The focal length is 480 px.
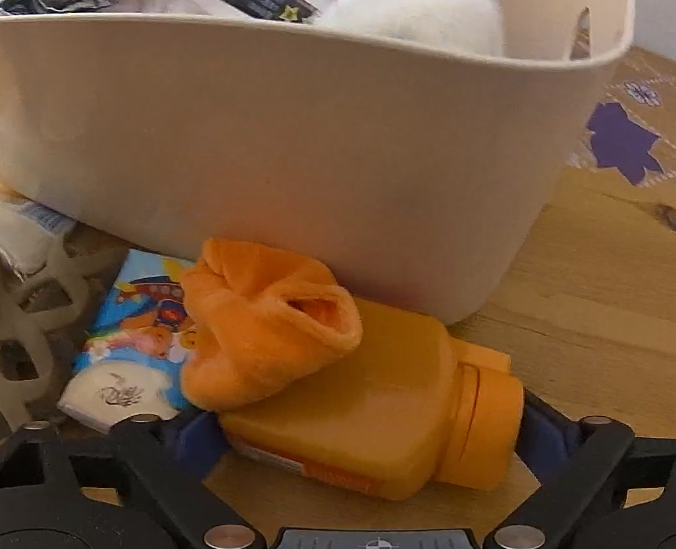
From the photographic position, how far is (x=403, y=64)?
2.92 inches

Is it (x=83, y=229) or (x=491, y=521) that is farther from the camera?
(x=83, y=229)

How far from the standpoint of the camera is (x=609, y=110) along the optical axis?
0.257m

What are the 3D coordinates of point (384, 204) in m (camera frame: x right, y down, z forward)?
(0.010, -0.016, 0.109)

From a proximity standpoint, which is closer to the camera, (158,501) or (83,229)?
(158,501)

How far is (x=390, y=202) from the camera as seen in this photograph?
0.352 feet

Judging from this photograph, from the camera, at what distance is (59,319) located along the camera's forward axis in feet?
0.471

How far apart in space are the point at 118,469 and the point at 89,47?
8.8cm

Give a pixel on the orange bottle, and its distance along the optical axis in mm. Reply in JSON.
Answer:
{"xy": [381, 427], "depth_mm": 107}

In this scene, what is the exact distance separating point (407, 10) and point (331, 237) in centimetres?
6.1

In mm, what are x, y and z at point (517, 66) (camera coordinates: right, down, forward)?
(28, -34, 70)

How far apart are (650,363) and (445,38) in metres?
0.146

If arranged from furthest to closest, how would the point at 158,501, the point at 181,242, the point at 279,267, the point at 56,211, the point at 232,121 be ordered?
the point at 56,211
the point at 181,242
the point at 279,267
the point at 232,121
the point at 158,501

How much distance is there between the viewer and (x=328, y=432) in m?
0.110

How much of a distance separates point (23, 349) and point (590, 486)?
0.546 ft

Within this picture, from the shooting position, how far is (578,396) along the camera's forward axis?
0.158m

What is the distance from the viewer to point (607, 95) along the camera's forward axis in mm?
267

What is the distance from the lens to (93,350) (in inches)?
5.65
